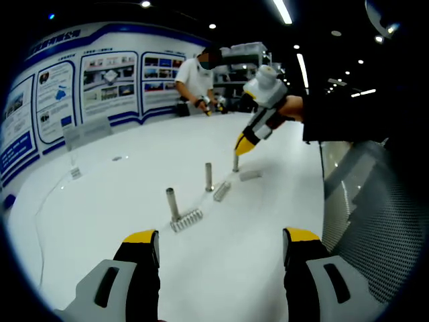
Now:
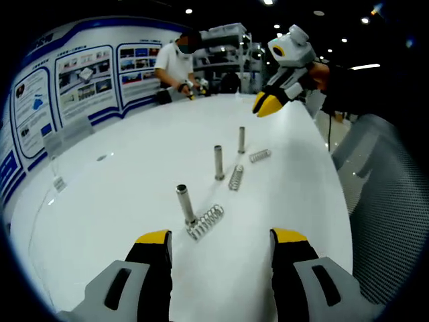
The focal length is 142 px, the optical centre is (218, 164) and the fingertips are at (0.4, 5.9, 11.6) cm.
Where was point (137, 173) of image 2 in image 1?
[144, 176]
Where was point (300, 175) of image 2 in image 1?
[286, 195]
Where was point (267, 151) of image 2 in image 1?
[257, 173]
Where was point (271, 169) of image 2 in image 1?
[257, 187]
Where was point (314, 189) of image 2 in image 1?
[296, 207]
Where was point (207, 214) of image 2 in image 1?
[189, 215]
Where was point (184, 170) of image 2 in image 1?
[182, 179]
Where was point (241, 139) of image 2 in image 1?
[234, 159]
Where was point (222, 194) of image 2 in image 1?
[207, 203]
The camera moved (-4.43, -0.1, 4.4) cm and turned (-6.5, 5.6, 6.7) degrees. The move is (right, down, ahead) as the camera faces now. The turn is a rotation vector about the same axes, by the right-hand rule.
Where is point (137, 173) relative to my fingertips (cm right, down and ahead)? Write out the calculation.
In image 1: (144, 176)
Lens distortion: too large to triangulate
Estimated depth ≈ 26.2 cm
Right of the camera ≈ -16.7 cm
Down from the camera ≈ 1.8 cm
From the fingertips = (right, down, depth) - fingertips = (-16.7, 1.8, 26.2) - (0.4, 5.9, 11.6) = (-17.1, -4.1, 14.6) cm
Would closing now pinch that exact spot? no
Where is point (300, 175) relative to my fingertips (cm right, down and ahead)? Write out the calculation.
In image 1: (286, 195)
Lens distortion: too large to triangulate
Estimated depth ≈ 23.3 cm
Right of the camera ≈ 15.3 cm
Down from the camera ≈ 2.0 cm
From the fingertips = (right, down, depth) - fingertips = (15.3, 2.0, 23.3) - (0.4, 5.9, 11.6) = (14.9, -3.9, 11.7) cm
Would closing now pinch that exact spot? no
